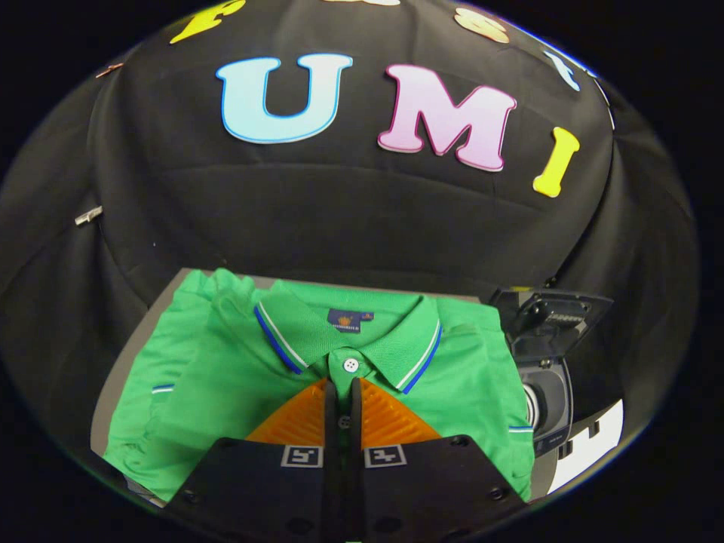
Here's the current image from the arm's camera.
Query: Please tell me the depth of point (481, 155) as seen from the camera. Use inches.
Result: 22.5 inches
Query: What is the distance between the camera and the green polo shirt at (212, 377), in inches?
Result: 5.2 inches
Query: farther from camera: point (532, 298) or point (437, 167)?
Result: point (437, 167)
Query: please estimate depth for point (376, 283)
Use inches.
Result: 33.3 inches
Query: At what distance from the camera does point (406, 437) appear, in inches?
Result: 3.0 inches
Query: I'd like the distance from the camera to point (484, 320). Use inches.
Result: 8.4 inches
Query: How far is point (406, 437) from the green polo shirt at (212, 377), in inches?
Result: 5.3 inches
